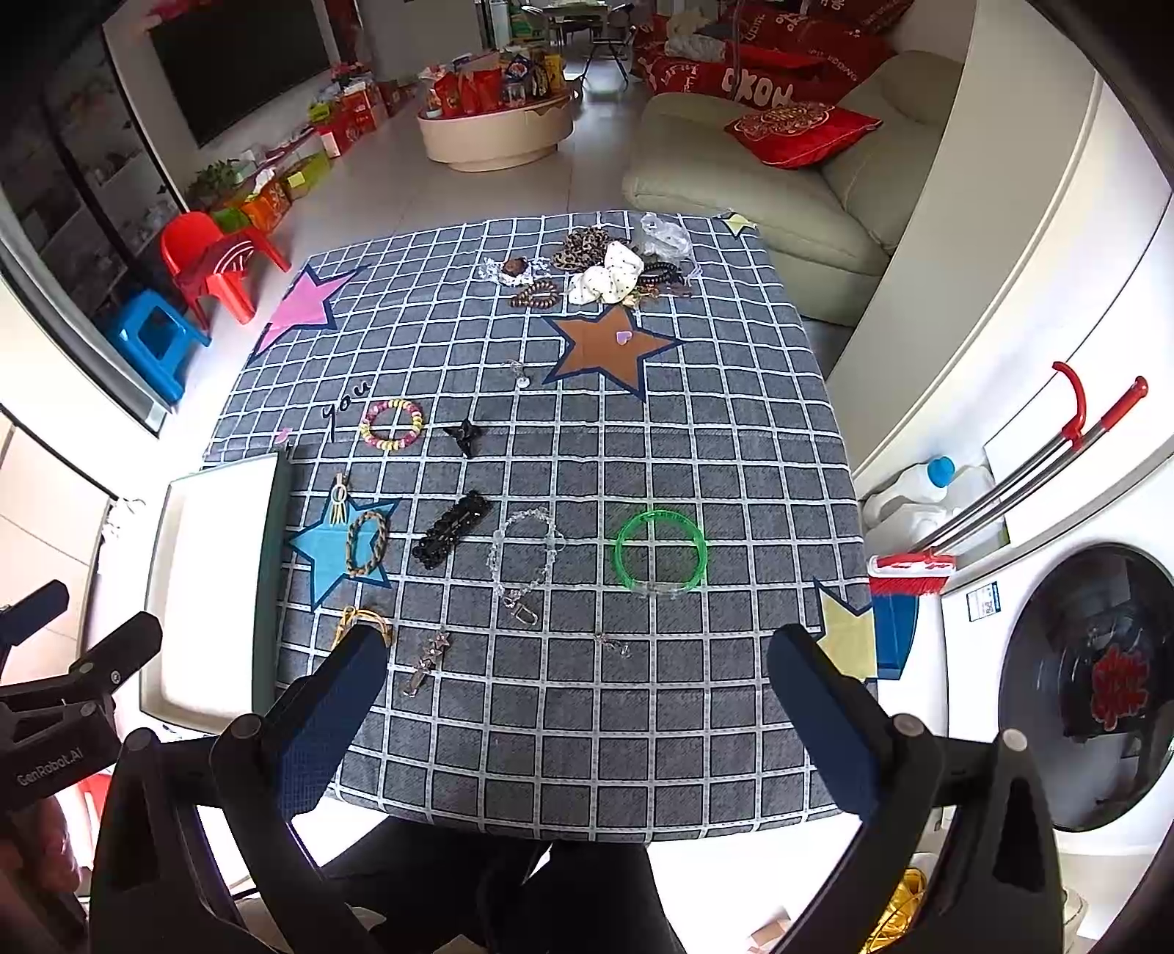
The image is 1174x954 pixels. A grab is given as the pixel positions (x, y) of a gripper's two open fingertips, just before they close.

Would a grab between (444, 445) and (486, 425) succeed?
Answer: Yes

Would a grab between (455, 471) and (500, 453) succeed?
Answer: No

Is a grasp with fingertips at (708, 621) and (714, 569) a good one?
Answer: No

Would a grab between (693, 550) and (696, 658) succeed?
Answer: No

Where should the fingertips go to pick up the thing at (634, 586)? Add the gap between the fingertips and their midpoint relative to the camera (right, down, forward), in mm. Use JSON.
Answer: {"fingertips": [[615, 522], [684, 605]], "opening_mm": 89, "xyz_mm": [60, 50, 360]}

